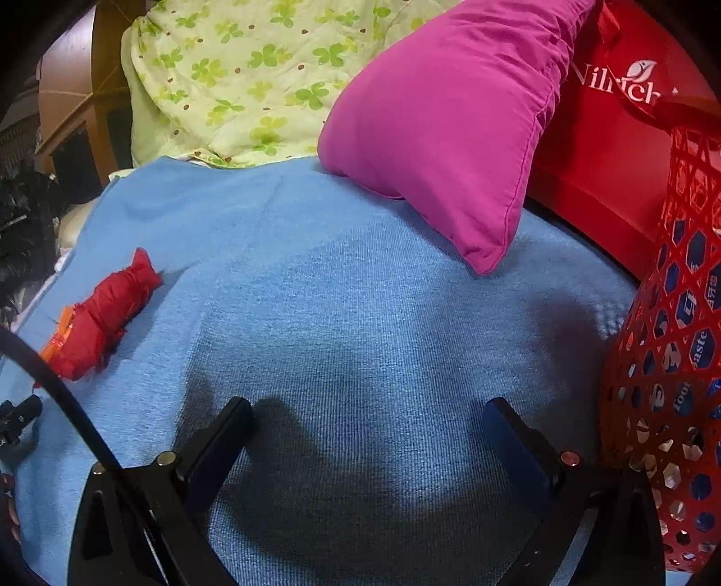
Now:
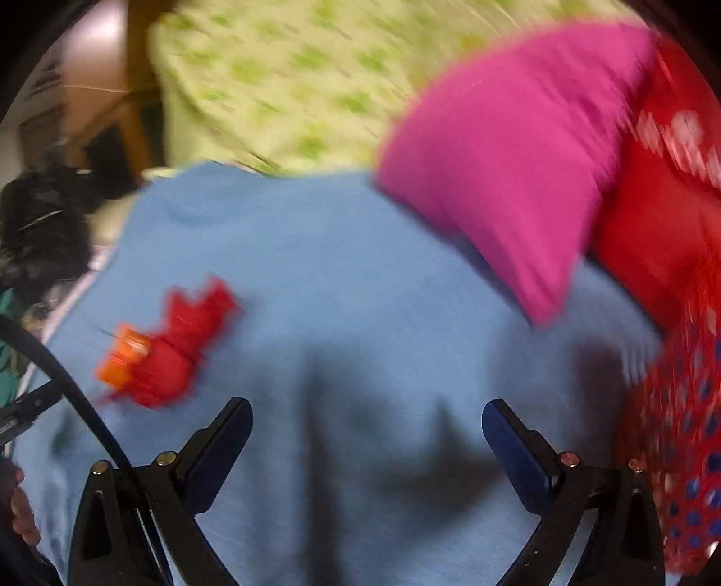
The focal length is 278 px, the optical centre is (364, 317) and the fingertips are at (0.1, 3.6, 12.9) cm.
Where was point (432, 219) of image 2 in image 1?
[368, 187]
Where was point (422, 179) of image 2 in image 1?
[355, 145]
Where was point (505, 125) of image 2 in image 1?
[431, 73]
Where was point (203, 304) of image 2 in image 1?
[126, 275]
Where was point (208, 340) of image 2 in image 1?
[123, 309]
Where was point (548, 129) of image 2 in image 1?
[477, 69]
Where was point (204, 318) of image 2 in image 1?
[125, 289]
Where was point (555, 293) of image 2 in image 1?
[499, 236]
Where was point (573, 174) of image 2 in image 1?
[507, 106]
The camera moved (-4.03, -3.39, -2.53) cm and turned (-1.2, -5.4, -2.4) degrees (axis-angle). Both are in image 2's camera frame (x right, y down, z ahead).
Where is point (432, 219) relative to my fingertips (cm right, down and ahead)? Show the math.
Match in image 1: (368, 187)
Lens distortion: too large to triangulate
Estimated depth ≈ 29.5 cm
Right of the camera ≈ 7.7 cm
Down from the camera ≈ -11.1 cm
From the fingertips = (right, down, depth) - fingertips = (7.7, -11.1, 29.5) - (0.1, 3.6, 12.9) = (7.6, -14.7, 16.6) cm
Is that point where the fingertips would close? no
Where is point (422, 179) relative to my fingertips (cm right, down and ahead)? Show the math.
Match in image 1: (355, 145)
Lens distortion: too large to triangulate
Estimated depth ≈ 27.5 cm
Right of the camera ≈ 6.4 cm
Down from the camera ≈ -15.2 cm
From the fingertips = (right, down, depth) - fingertips = (6.4, -15.2, 27.5) - (0.1, 3.6, 12.9) = (6.3, -18.8, 14.6) cm
Is that point where the fingertips would close? no
